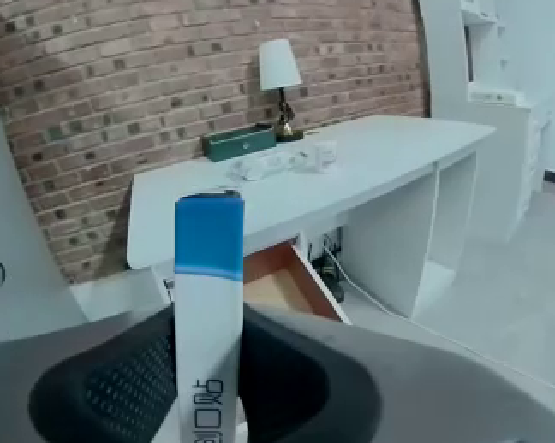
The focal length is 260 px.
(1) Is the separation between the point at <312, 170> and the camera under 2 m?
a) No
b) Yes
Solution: b)
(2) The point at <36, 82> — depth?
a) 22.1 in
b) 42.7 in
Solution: a)
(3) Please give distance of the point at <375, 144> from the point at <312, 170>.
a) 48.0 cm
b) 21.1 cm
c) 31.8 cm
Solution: c)
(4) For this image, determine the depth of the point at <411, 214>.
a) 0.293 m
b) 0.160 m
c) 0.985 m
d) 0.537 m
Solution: c)
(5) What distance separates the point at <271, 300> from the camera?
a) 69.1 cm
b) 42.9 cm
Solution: a)
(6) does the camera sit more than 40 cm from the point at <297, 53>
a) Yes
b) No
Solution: a)
